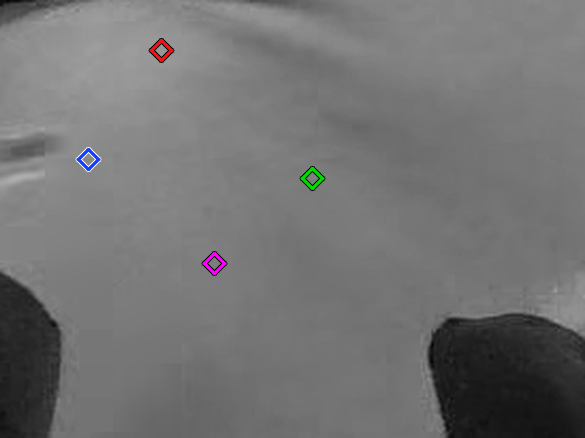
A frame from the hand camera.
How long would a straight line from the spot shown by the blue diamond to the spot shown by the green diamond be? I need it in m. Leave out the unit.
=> 0.061
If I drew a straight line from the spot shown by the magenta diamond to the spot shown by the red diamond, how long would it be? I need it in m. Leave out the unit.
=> 0.058
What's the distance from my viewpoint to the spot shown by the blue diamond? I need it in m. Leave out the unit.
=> 0.215
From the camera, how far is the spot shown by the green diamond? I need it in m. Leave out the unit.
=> 0.239
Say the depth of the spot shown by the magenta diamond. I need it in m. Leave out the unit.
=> 0.225
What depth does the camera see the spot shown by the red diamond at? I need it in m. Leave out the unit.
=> 0.228
